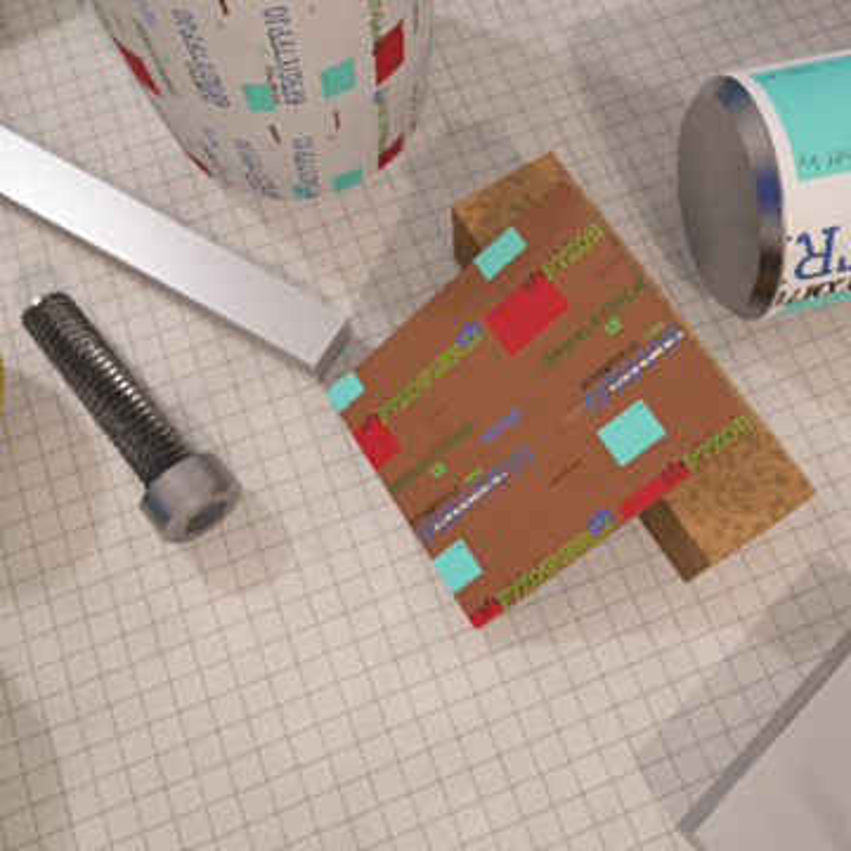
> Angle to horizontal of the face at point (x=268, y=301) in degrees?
About 0°.
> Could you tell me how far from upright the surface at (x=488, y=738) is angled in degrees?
About 90°.
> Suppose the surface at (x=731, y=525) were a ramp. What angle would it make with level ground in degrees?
About 0°.
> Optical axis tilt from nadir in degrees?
About 19°.
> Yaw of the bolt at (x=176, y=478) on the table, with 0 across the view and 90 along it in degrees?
About 51°.
